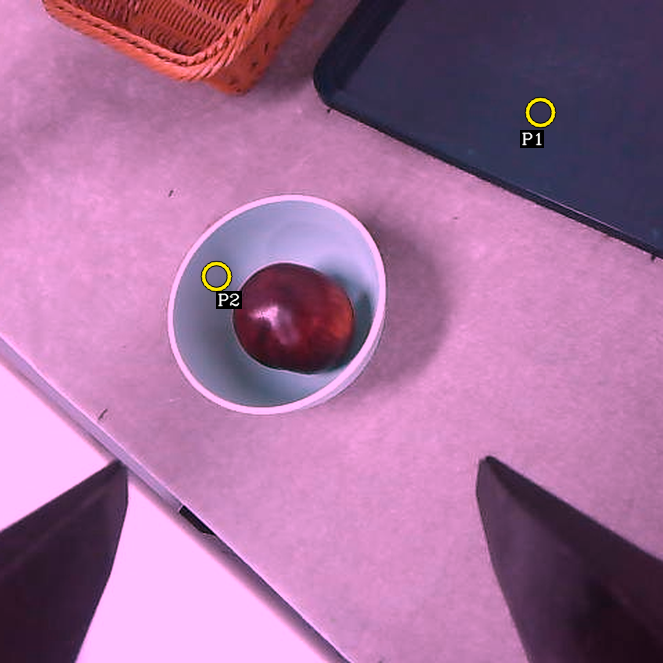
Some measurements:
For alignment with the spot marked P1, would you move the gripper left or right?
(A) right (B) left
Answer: (A)
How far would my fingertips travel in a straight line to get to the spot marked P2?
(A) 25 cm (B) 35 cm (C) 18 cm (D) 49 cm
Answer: (A)
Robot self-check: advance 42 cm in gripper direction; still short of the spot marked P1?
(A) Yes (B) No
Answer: (B)
